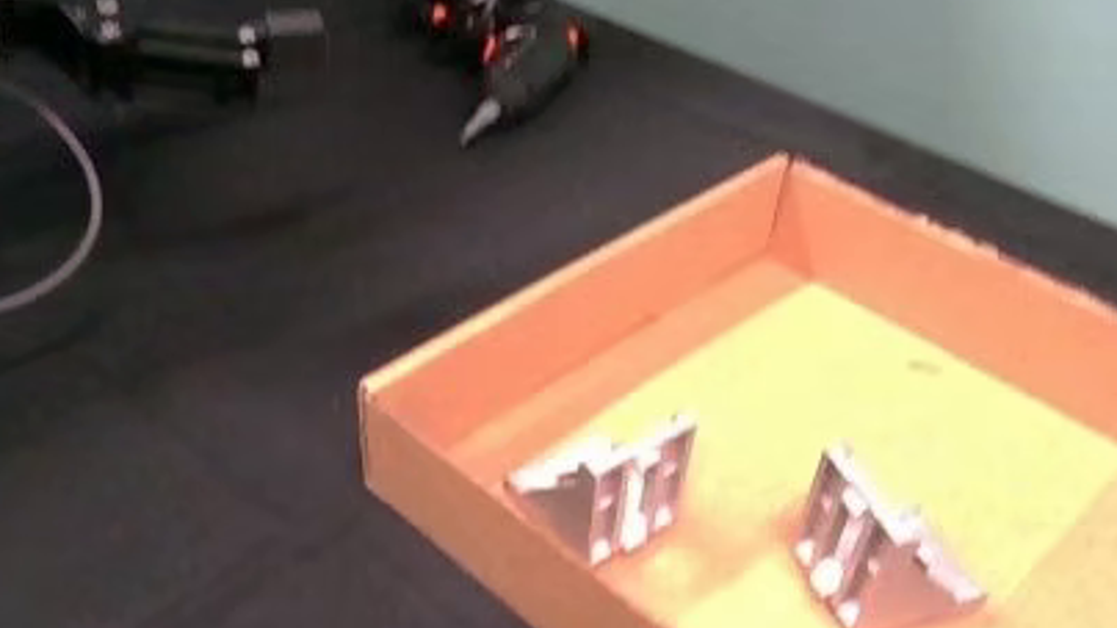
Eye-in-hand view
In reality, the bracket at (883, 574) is 2 inches wide.
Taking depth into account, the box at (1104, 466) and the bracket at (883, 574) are 5 inches apart.
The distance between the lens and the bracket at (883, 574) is 11 inches.
